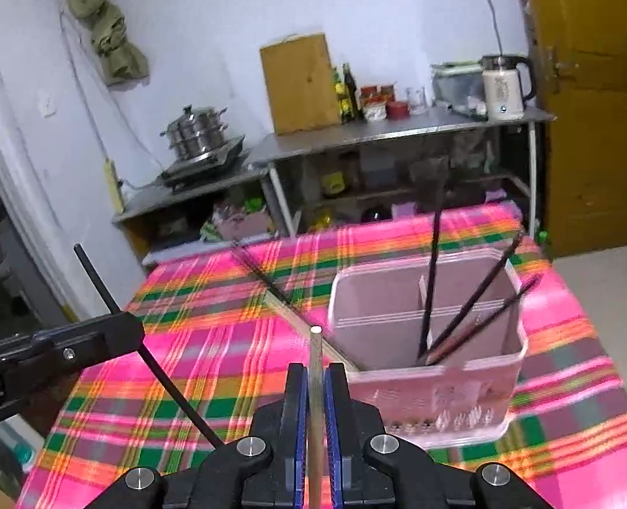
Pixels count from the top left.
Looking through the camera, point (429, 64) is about 1.43 m away.
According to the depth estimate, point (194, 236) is 1.55 m from the camera.
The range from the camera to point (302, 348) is 0.44 m.
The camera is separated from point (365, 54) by 1.45 m.
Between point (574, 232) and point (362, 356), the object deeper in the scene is point (574, 232).
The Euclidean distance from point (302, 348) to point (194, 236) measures 1.24 m.
